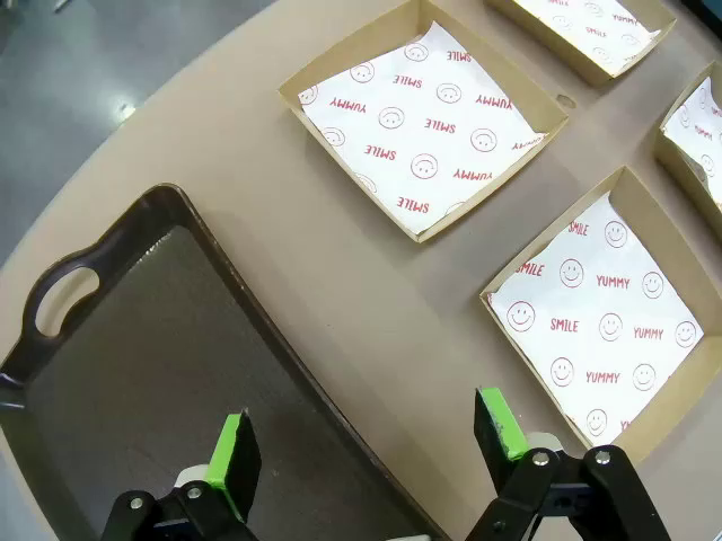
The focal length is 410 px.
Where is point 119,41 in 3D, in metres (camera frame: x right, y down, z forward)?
(-0.899, -0.875, 1.150)

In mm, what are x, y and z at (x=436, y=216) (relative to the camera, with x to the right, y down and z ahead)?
(47, -37, 250)

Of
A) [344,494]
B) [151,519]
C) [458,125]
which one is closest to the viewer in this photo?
[151,519]

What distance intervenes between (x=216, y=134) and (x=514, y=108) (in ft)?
0.72

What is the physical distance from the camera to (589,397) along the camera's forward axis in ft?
0.73

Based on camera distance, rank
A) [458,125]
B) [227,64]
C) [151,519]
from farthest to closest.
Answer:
[227,64] → [458,125] → [151,519]

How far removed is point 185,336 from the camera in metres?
0.26

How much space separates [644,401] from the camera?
21.6 centimetres

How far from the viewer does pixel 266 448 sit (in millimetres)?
238

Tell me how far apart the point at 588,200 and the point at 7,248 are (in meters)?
1.68

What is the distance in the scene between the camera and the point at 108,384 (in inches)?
10.17

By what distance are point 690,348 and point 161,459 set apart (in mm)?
381

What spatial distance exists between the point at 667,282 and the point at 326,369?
23.9 centimetres

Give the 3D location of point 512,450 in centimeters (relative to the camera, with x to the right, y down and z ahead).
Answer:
(4.1, 4.7, 9.7)

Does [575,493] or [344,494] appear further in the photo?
[344,494]

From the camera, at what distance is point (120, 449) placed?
249 millimetres

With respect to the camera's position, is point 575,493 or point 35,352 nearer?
point 575,493

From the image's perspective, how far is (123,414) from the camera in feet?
0.83

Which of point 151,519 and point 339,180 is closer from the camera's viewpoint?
point 151,519

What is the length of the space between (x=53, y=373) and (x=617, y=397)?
42.6cm

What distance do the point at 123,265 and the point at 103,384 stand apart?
0.09m

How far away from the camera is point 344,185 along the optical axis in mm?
263

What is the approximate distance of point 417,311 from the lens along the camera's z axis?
9.60 inches
